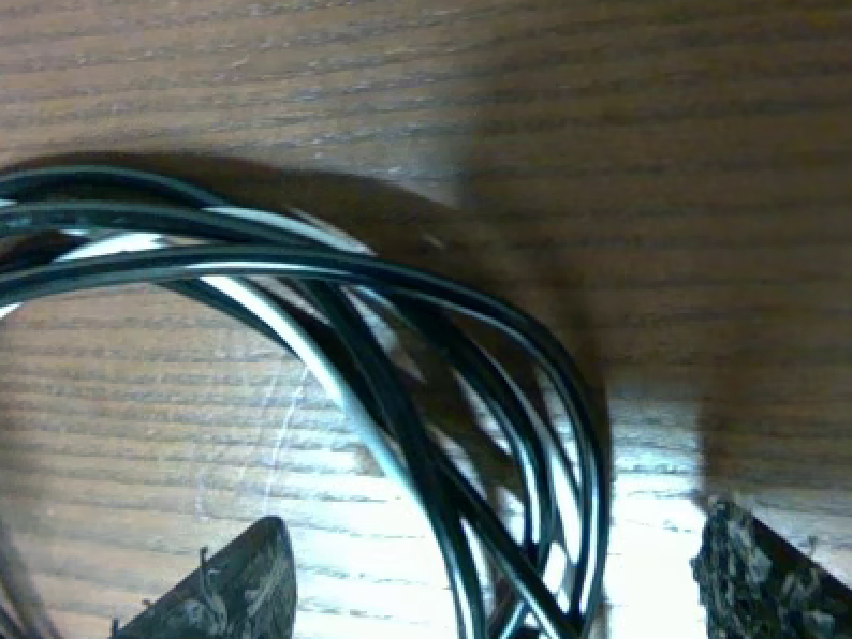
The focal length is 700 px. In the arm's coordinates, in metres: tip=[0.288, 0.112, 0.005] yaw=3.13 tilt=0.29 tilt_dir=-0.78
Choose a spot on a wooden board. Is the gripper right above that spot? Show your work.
Wooden board: pixel (790, 161)
Spot straight below the gripper: (493, 552)
Offset right in the picture ≈ 0.037 m
Offset up in the picture ≈ 0.056 m
Picture right, in the arm's axes = (cos(yaw), sin(yaw)) = (cos(3.13), sin(3.13)) = (-1.000, 0.012)
Picture up, in the arm's axes = (-sin(yaw), cos(yaw)) = (-0.012, -1.000)
Move = offset right * picture right + offset up * picture up = 0.037 * (-1.000, 0.012) + 0.056 * (-0.012, -1.000) = (-0.038, -0.056) m
Target = tip + move = (0.288, 0.112) + (-0.038, -0.056) = (0.250, 0.056) m
Distance to move = sqrt((-0.038)^2 + (-0.056)^2) = 0.068 m
Lined up (within 0.02 m)? 0.068 >= 0.02, so no
